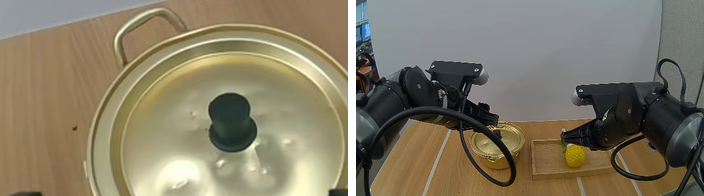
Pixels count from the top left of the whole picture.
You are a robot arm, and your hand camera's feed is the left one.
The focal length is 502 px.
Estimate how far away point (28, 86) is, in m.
0.421
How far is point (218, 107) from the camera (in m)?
0.278
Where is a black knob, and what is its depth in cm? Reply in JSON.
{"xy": [230, 121], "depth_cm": 27.3}
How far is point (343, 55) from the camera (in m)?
0.424
